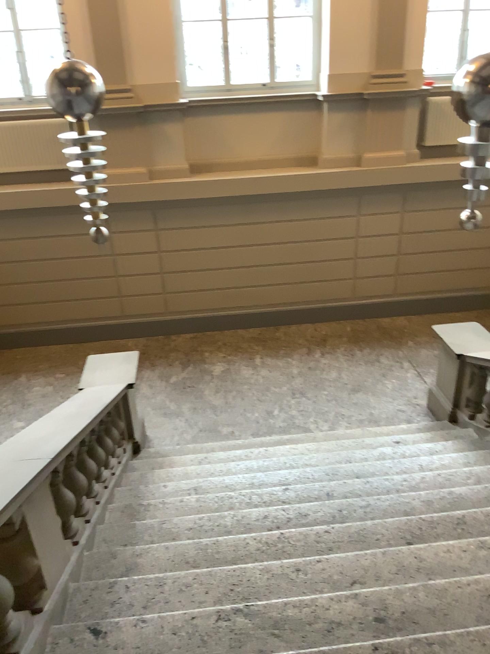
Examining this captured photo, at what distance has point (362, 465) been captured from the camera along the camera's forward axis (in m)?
4.34

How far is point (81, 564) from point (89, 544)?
26 centimetres

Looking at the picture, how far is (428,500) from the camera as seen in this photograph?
3514mm

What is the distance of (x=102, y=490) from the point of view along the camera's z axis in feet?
12.9

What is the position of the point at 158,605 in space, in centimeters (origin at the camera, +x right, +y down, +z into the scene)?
(-40, 133, 253)

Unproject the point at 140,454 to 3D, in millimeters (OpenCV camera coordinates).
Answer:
(-940, 1223, 4926)

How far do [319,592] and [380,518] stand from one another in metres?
0.90

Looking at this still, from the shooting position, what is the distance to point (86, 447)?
3.50 metres

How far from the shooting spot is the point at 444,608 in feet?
7.80

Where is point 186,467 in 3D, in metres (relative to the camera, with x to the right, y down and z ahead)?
(-0.48, 1.24, 4.56)

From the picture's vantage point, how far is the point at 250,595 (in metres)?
2.56

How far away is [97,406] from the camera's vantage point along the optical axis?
370 cm

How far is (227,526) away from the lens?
3387 millimetres

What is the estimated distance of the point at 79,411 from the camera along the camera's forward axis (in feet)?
11.6

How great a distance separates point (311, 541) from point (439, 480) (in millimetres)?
1286
